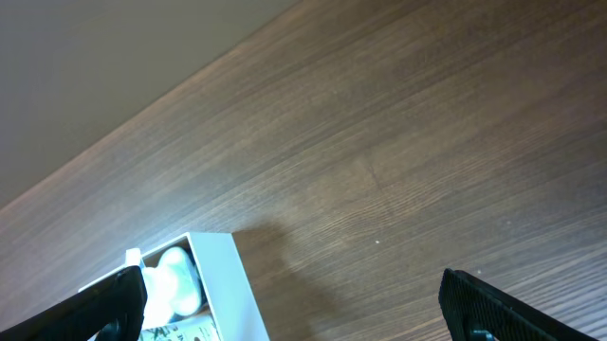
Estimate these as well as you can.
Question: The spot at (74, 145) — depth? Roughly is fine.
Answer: About 57 cm.

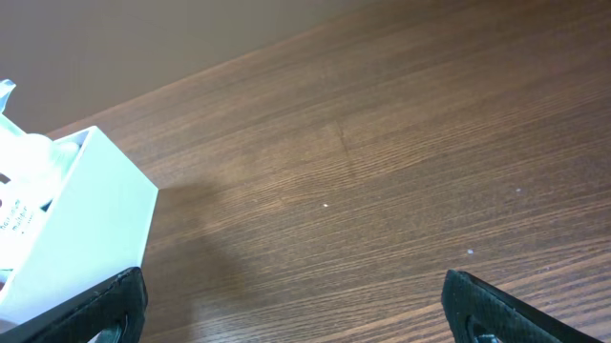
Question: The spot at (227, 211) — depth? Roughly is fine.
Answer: About 32 cm.

